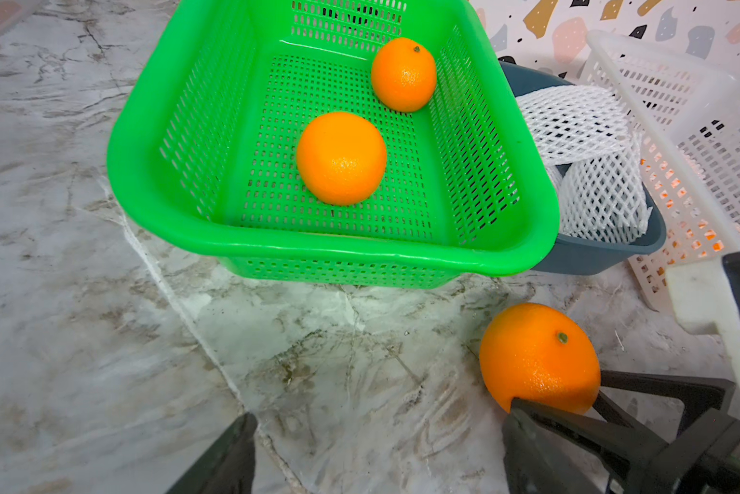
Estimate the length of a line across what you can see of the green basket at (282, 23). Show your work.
Physical size ≈ 25.7 cm
Opposite edges: (127, 102), (525, 124)
Size in the image = √((525 - 127)² + (124 - 102)²) = 399 px
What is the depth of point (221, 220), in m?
0.246
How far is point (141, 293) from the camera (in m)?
0.218
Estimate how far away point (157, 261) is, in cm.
23.1
